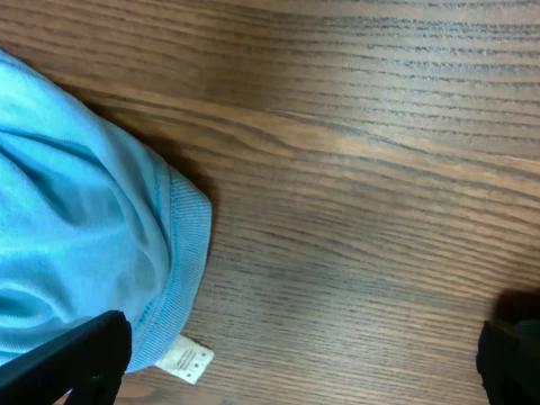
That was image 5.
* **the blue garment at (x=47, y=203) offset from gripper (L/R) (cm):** 11 to the left
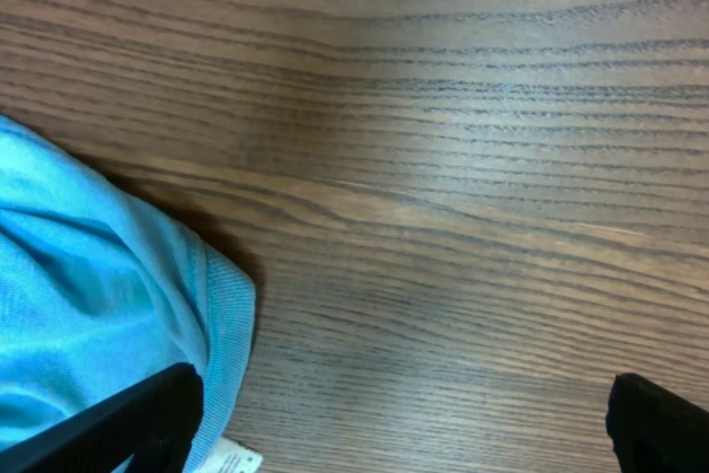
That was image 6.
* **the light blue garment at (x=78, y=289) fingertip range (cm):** 15
